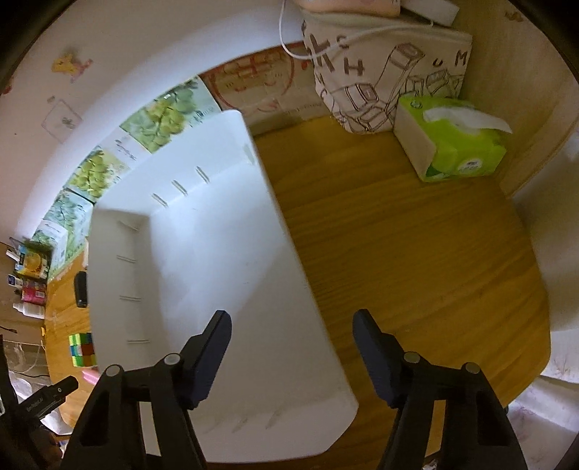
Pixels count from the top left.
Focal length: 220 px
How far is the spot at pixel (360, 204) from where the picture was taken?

0.242 metres

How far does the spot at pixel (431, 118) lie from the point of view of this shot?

0.173 metres

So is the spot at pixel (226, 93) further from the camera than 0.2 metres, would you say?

yes

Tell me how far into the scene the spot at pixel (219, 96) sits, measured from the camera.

0.274 metres

